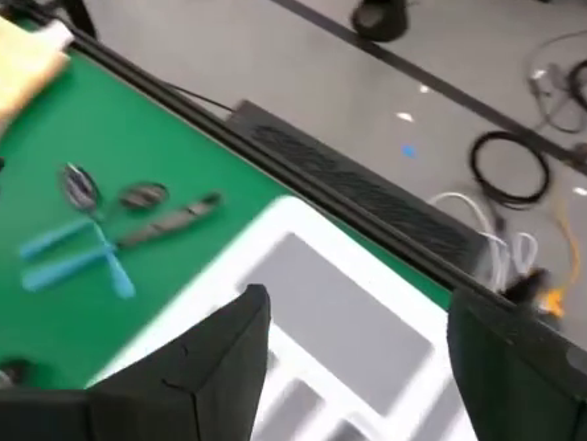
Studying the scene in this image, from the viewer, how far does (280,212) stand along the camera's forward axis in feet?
1.543

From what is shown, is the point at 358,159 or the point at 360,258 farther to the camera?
the point at 358,159

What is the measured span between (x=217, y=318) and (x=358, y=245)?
423 mm

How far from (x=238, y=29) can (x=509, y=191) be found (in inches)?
50.91

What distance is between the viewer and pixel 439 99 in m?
1.722

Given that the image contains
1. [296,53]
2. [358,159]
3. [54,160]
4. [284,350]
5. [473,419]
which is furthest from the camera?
[296,53]

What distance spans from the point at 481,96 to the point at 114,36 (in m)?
1.553

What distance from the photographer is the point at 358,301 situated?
46.4 centimetres

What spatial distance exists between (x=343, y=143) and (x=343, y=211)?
1157 millimetres

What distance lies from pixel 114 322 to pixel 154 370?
43.4 centimetres

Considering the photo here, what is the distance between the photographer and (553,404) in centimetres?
6.2

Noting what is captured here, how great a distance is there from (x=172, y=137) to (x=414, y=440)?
1.467 ft

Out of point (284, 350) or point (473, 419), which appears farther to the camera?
point (284, 350)

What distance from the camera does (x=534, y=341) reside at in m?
0.072

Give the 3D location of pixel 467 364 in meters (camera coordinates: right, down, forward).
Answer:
(0.037, 0.031, 0.088)

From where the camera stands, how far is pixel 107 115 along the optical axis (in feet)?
1.861

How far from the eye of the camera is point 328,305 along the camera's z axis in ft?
1.516

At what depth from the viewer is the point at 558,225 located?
149.1 centimetres

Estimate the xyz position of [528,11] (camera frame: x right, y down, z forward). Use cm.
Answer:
(112.6, -100.2, 198.2)

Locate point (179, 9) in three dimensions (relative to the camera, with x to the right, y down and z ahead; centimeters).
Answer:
(-49.6, -91.7, 190.1)

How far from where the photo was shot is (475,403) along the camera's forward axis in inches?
3.36

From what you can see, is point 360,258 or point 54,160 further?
point 54,160

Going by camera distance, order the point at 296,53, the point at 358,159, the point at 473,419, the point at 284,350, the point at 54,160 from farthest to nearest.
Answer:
1. the point at 296,53
2. the point at 358,159
3. the point at 54,160
4. the point at 284,350
5. the point at 473,419
